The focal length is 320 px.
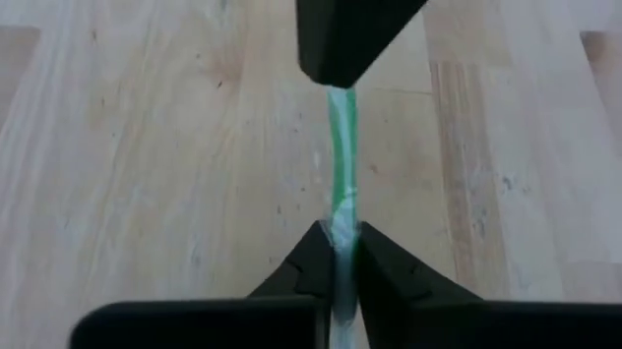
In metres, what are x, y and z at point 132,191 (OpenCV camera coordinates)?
(-0.069, 0.006, 0.122)

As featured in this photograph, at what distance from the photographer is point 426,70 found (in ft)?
0.51

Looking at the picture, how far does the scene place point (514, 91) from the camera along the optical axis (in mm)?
157

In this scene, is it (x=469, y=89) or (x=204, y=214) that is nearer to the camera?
(x=204, y=214)

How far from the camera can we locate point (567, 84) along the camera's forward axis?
0.16m

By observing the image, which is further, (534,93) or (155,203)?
(534,93)

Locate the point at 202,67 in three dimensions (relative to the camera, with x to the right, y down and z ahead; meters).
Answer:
(-0.049, -0.049, 0.145)

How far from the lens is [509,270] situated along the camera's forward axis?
0.12 m

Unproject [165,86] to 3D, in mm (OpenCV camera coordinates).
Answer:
(-64, -39, 139)

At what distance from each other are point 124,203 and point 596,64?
24.0cm

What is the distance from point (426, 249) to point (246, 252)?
0.07 meters

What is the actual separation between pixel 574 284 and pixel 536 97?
8.9 cm

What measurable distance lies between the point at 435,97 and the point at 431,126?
0.053ft

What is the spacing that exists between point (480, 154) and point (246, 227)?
10.7 cm

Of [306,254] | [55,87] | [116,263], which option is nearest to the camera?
[306,254]

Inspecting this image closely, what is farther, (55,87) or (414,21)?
(414,21)

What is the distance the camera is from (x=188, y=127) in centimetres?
13.4

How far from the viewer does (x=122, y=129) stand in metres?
0.13

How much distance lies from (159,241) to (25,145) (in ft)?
0.22

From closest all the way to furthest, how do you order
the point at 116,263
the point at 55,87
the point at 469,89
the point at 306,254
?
the point at 306,254 → the point at 116,263 → the point at 55,87 → the point at 469,89

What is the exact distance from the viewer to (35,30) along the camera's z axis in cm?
14.3

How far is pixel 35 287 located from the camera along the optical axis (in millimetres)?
107

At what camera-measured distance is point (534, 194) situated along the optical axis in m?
0.14
